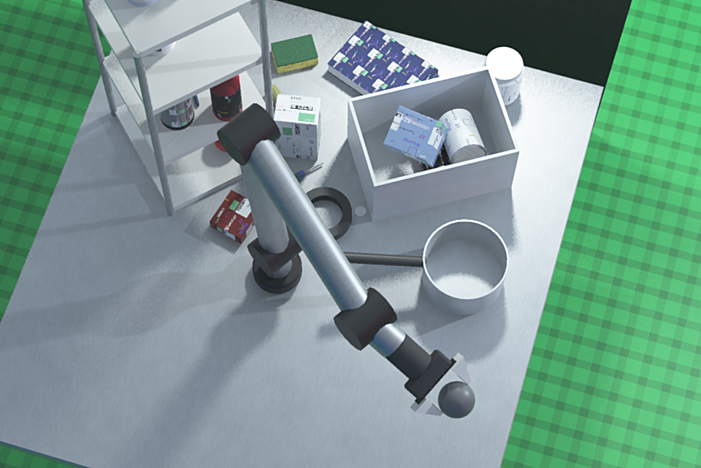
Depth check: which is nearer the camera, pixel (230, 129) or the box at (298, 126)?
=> pixel (230, 129)
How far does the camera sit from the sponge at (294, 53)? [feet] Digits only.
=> 11.9
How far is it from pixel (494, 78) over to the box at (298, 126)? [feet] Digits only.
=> 1.3
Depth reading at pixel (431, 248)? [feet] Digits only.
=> 11.4
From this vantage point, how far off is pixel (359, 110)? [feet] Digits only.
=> 11.4
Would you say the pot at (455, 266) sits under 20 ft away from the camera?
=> yep
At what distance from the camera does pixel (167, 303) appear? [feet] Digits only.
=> 11.3
